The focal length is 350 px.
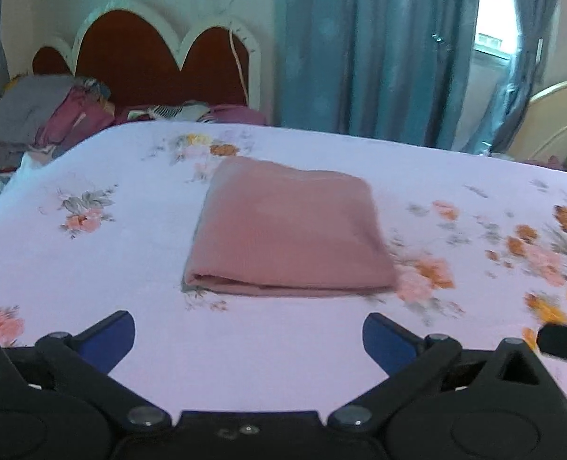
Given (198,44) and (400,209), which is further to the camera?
(198,44)

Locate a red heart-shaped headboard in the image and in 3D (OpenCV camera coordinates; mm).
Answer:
(159,54), at (-572, -841, 1434)

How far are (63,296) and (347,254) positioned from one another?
326 millimetres

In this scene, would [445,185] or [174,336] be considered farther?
[445,185]

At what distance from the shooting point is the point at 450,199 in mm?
572

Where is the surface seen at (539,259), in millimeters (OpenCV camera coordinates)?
(414, 45, 449)

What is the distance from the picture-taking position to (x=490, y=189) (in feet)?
2.040

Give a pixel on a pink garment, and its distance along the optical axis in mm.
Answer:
[290, 228], 412 mm

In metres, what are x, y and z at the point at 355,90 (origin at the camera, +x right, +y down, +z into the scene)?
(0.326, -0.610, 1.428)

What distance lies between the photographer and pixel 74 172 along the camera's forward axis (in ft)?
1.798

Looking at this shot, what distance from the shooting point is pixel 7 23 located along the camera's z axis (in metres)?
1.215

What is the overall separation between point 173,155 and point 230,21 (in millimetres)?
1068

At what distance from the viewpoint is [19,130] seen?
114.6cm

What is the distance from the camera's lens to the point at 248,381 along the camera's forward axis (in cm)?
28.3

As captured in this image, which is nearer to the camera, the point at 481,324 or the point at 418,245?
the point at 481,324

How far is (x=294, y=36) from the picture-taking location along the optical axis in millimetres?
1315

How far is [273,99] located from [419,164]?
1048 mm

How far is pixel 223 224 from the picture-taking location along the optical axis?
388mm

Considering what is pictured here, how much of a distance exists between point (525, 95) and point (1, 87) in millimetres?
2625

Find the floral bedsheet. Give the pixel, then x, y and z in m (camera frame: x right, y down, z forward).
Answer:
(70, 289), at (-0.238, 0.068, 0.336)
